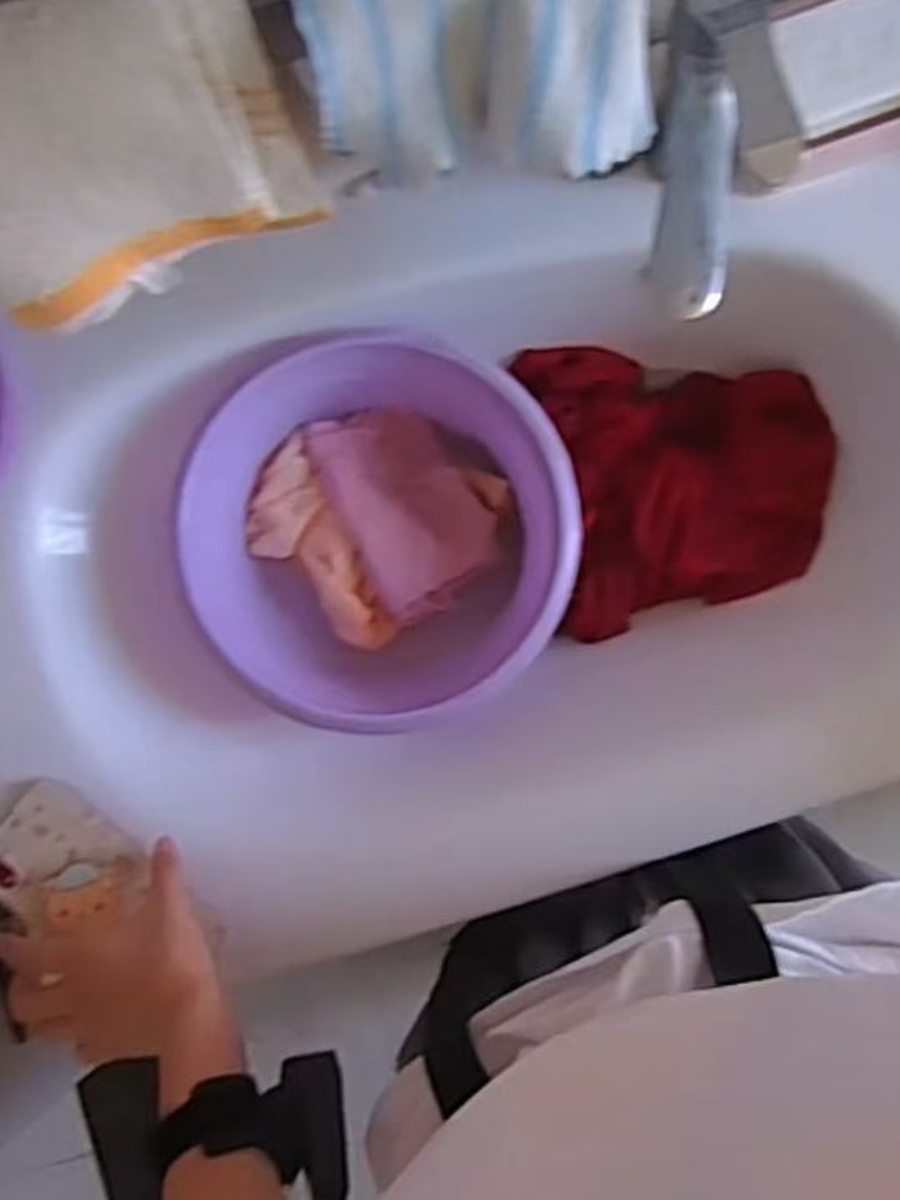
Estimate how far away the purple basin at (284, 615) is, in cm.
68.0
